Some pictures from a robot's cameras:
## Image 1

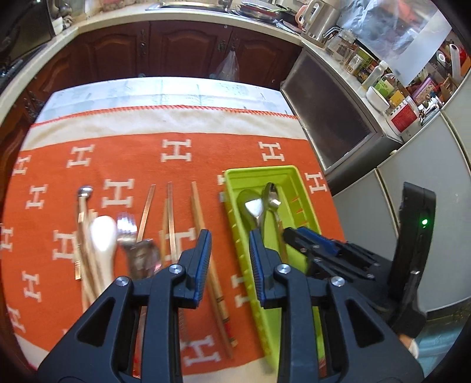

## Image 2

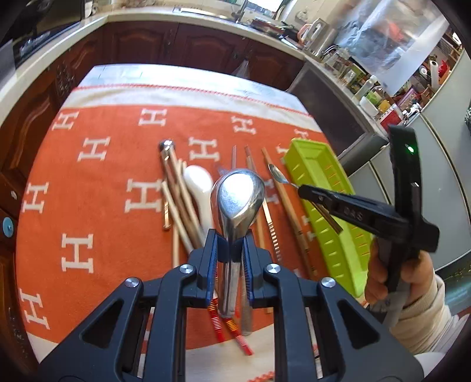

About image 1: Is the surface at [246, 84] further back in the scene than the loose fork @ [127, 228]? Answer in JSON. {"value": true}
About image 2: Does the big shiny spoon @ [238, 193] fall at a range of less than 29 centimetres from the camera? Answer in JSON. {"value": true}
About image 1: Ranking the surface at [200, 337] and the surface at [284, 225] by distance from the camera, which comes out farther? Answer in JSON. {"value": "surface at [284, 225]"}
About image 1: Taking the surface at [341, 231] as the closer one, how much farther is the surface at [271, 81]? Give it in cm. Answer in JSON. {"value_cm": 61.8}
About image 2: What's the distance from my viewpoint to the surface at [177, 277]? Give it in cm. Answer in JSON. {"value_cm": 7.3}
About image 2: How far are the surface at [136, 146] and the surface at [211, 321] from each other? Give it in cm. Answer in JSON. {"value_cm": 24.9}
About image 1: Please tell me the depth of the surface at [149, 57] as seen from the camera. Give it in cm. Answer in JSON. {"value_cm": 61.9}
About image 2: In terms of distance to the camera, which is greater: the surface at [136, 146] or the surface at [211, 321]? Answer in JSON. {"value": "surface at [136, 146]"}
